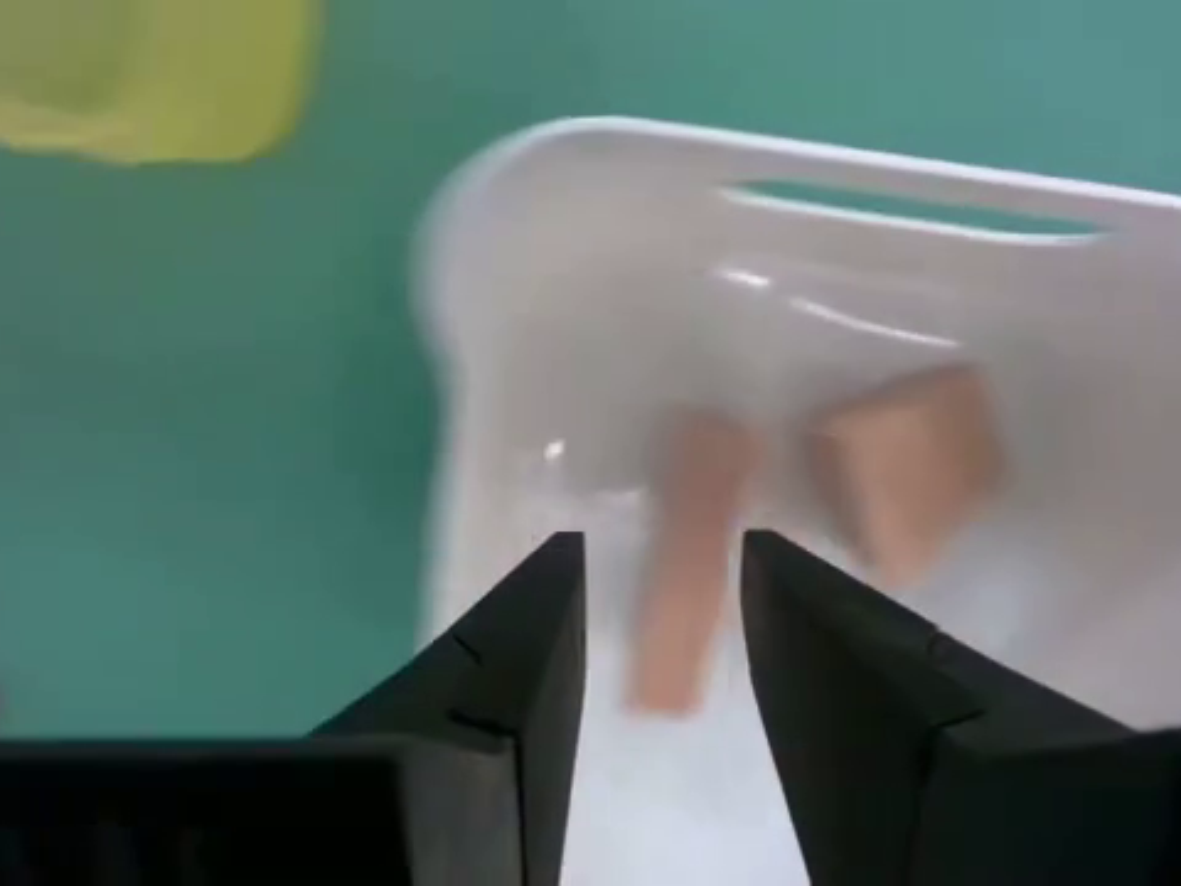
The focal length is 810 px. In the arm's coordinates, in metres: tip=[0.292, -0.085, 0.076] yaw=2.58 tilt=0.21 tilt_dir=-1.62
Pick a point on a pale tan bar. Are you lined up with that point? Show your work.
Pale tan bar: at (682, 579)
Going straight down, the gripper lands at: (685, 481)
Error right in the picture ≈ -0.001 m
Error up in the picture ≈ -0.021 m
Picture right, in the arm's axes = (cos(yaw), sin(yaw)) = (cos(2.58), sin(2.58)) = (-0.846, 0.533)
Picture up, in the arm's axes = (-sin(yaw), cos(yaw)) = (-0.533, -0.846)
Move = error right * picture right + error up * picture up = -0.001 * (-0.846, 0.533) + (-0.021) * (-0.533, -0.846) = (0.012, 0.017) m
Goal = tip + move = (0.292, -0.085) + (0.012, 0.017) = (0.304, -0.068) m
Length of the move = sqrt(0.012^2 + 0.017^2) = 0.021 m
Lined up (within 0.02 m)? 0.021 >= 0.02, so no
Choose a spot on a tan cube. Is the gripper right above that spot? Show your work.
Tan cube: at (906, 468)
Going straight down, the gripper lands at: (685, 481)
Error right in the picture ≈ 0.042 m
Error up in the picture ≈ 0.005 m
Picture right, in the arm's axes = (cos(yaw), sin(yaw)) = (cos(2.58), sin(2.58)) = (-0.846, 0.533)
Picture up, in the arm's axes = (-sin(yaw), cos(yaw)) = (-0.533, -0.846)
Move = error right * picture right + error up * picture up = 0.042 * (-0.846, 0.533) + 0.005 * (-0.533, -0.846) = (-0.038, 0.018) m
Goal = tip + move = (0.292, -0.085) + (-0.038, 0.018) = (0.254, -0.067) m
Length of the move = sqrt((-0.038)^2 + 0.018^2) = 0.042 m
Lined up (within 0.02 m)? 0.042 >= 0.02, so no
